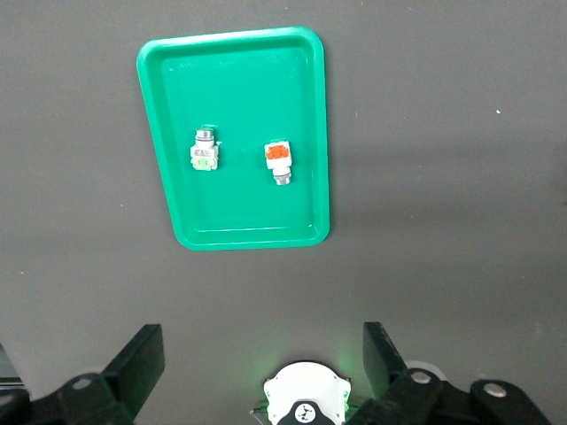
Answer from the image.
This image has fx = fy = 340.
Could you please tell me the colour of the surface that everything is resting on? It is grey.
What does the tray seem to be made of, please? It seems to be plastic.
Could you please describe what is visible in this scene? A shallow green tray with rounded corners rests on a plain grey surface, holding two small, mostly white objects with silvery ends, one with an orange patch and the other with small green markings. Black gripper parts reach in from the bottom corners. Between them, at the bottom edge, is a rounded white object with a dark part on it.
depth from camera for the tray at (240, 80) 50.7 centimeters.
